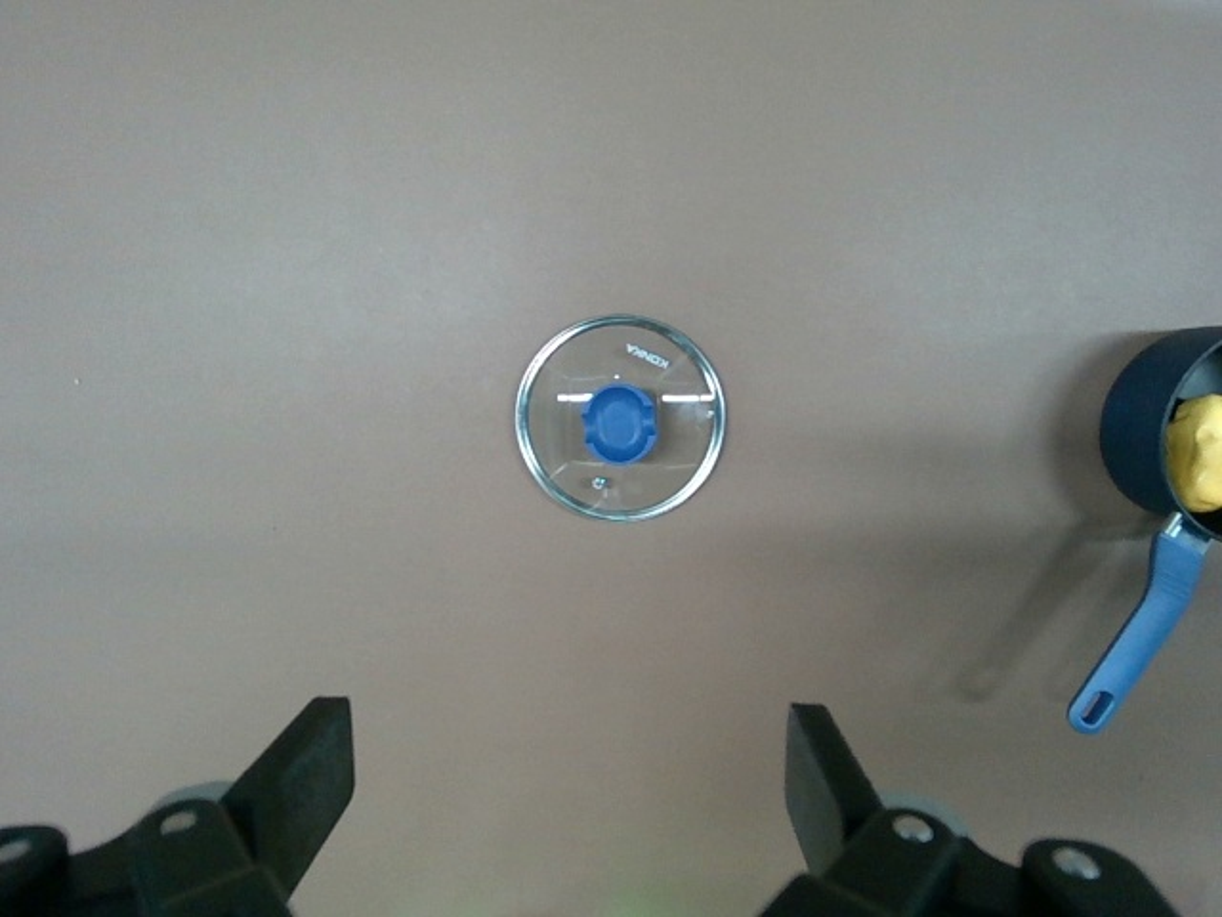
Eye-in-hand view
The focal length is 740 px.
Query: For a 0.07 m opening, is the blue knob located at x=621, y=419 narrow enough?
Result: yes
